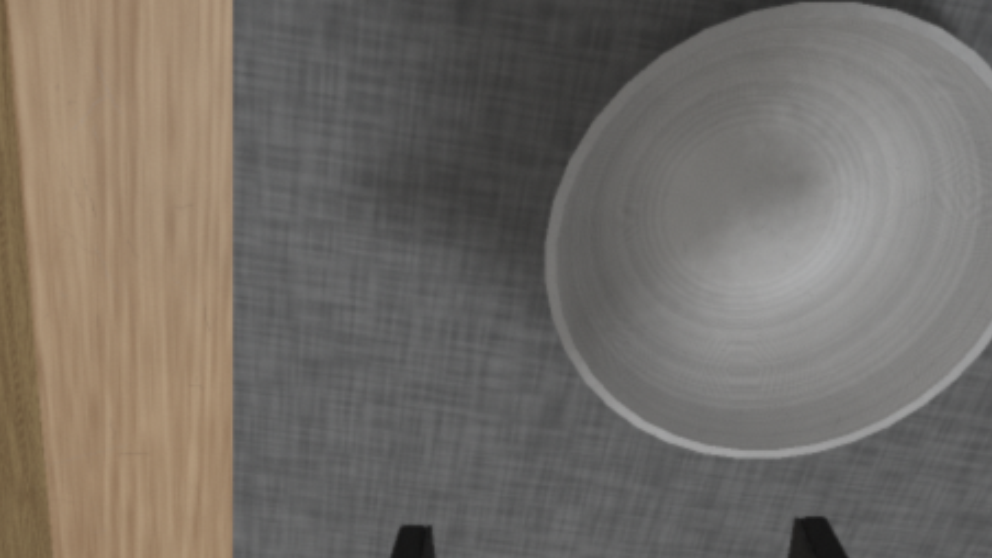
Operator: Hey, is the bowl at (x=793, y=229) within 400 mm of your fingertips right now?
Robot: yes
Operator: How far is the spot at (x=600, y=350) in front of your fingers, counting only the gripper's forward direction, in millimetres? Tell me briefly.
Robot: Around 106 mm to go.
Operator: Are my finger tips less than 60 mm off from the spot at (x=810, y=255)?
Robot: no
